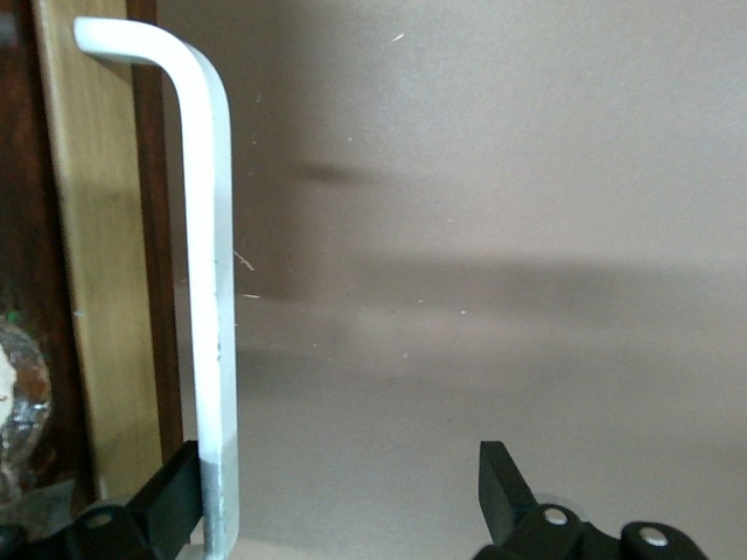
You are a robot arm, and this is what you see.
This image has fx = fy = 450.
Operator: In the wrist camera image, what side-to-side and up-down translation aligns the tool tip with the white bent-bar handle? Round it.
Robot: Left 5 centimeters, up 13 centimeters.
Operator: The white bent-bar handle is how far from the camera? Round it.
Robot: 11 centimeters.
